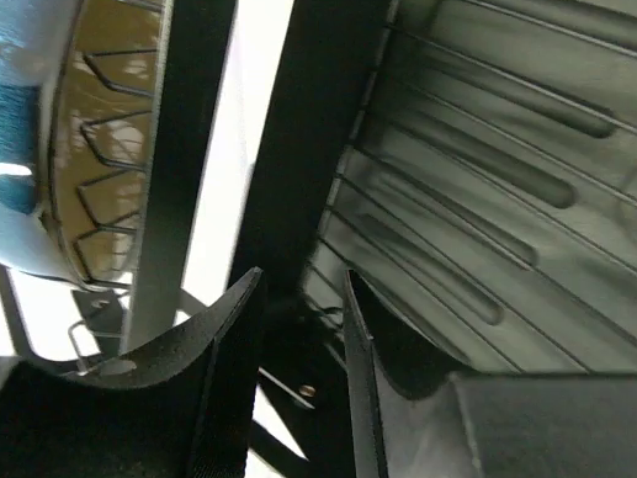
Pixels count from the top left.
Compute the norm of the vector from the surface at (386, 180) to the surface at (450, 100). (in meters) 0.051
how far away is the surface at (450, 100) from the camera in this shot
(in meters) 0.210
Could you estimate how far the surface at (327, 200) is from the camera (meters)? 0.244
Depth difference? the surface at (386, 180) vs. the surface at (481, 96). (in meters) 0.043
